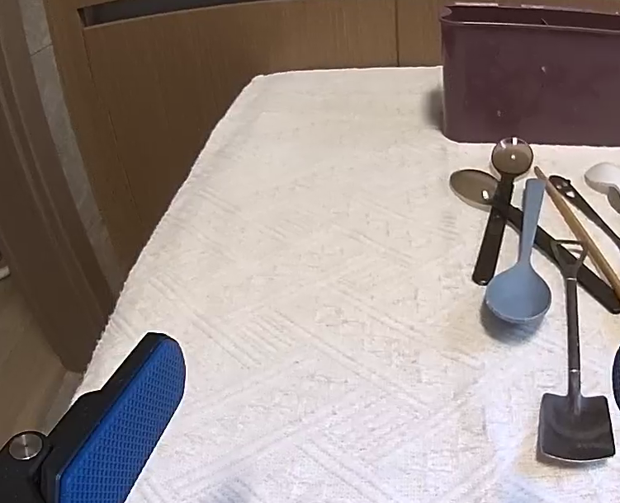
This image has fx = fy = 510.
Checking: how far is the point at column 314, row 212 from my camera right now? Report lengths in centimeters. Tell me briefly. Along the camera's viewing axis, the point at column 314, row 212 is 35.3 cm out.
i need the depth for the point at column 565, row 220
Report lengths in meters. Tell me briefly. The estimated depth of the point at column 565, row 220 from the camera is 0.307 m.
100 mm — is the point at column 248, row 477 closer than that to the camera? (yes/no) no
